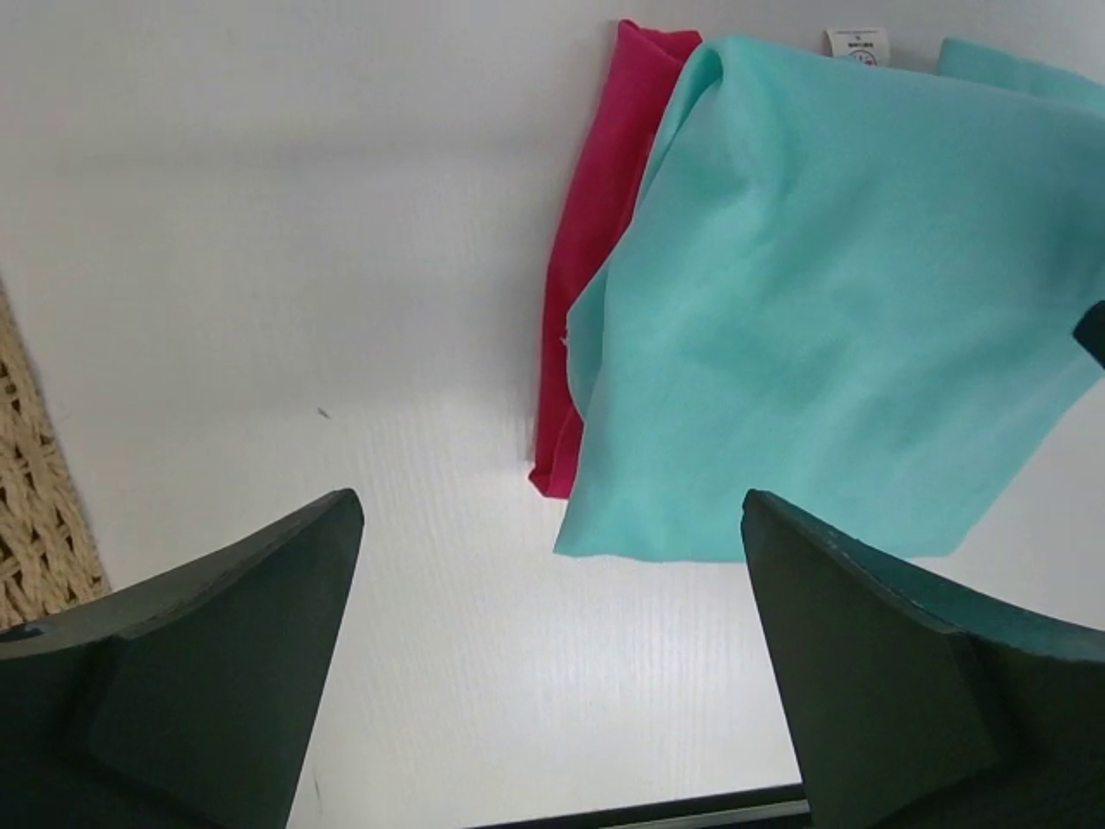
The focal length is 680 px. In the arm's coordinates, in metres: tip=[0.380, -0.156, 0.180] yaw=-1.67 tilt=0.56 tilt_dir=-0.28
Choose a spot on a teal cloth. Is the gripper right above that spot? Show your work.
Teal cloth: pixel (846, 285)
Where the gripper would land: (512, 341)
Offset right in the image ~ 0.101 m
Offset up in the image ~ 0.037 m
Image right, in the arm's axes = (cos(yaw), sin(yaw)) = (cos(-1.67), sin(-1.67)) = (-0.099, -0.995)
Image up, in the arm's axes = (-sin(yaw), cos(yaw)) = (0.995, -0.099)
Move = offset right * image right + offset up * image up = 0.101 * (-0.099, -0.995) + 0.037 * (0.995, -0.099) = (0.027, -0.104) m
Goal = tip + move = (0.380, -0.156) + (0.027, -0.104) = (0.407, -0.260) m
Distance to move = sqrt(0.027**2 + (-0.104)**2) = 0.107 m
Lined up (within 0.02 m)? 0.107 >= 0.02, so no
